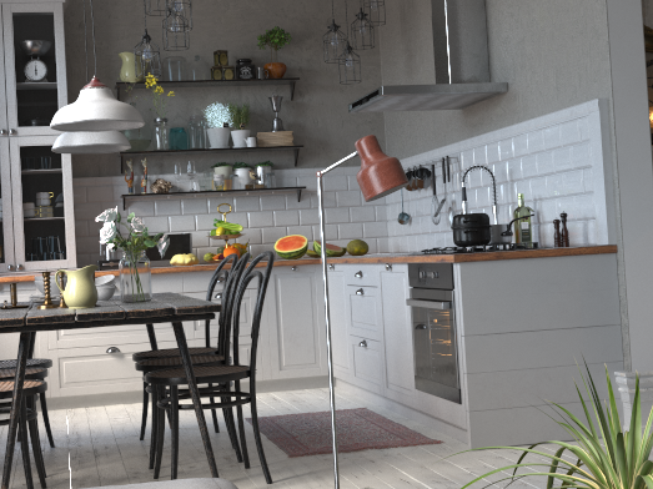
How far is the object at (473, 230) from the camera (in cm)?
508.5
